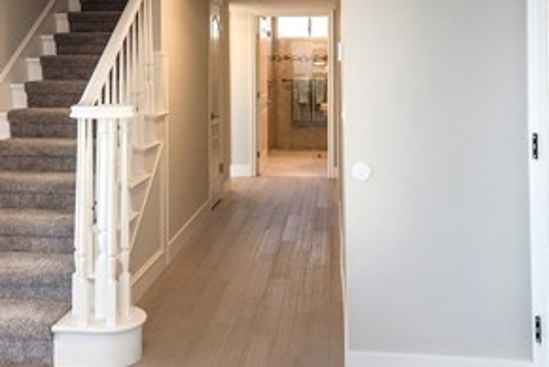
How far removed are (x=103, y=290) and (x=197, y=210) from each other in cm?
407

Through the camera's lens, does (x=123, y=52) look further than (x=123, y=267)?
Yes

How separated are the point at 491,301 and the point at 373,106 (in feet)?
3.27

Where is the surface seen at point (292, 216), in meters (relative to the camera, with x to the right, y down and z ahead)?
(0.18, 0.35, 9.57)

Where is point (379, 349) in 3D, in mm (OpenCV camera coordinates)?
(474, 750, 4181)

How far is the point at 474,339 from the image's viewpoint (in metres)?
4.13

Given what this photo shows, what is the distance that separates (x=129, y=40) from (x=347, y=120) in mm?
2127

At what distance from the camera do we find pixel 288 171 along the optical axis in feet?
46.7

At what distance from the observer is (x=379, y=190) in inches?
164

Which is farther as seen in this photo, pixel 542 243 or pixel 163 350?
pixel 163 350

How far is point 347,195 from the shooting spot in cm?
424

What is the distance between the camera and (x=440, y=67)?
412cm

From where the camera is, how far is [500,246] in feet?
13.5

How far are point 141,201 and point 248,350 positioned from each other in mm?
1637

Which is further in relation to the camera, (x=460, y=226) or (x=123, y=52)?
(x=123, y=52)

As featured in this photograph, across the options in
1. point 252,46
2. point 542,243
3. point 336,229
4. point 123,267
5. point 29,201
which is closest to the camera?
point 542,243

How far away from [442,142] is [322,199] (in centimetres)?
682

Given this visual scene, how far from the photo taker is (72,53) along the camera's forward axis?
713cm

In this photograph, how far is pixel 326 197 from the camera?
11.1m

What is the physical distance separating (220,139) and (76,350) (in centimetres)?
612

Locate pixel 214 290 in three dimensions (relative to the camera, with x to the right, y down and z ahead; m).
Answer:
(-0.40, 0.71, 6.11)

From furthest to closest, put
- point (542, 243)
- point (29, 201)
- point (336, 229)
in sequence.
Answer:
point (336, 229)
point (29, 201)
point (542, 243)

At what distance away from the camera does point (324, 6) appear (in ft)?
33.9
